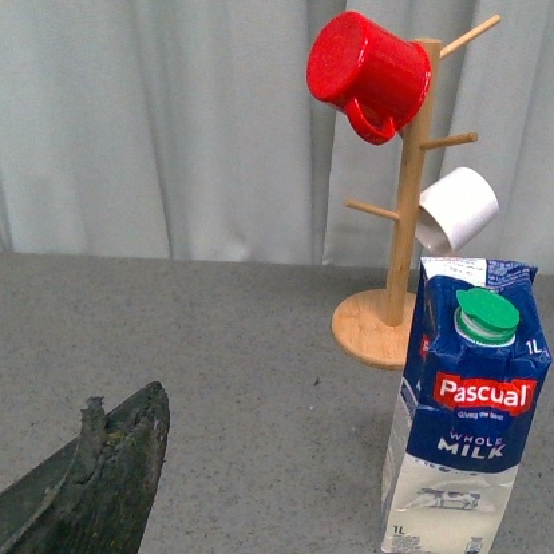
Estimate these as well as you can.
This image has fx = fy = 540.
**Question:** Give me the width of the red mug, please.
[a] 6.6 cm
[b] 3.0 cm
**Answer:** a

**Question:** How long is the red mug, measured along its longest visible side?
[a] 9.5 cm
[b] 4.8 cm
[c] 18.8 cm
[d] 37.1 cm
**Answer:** a

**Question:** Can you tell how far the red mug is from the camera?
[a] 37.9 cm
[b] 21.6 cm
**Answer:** a

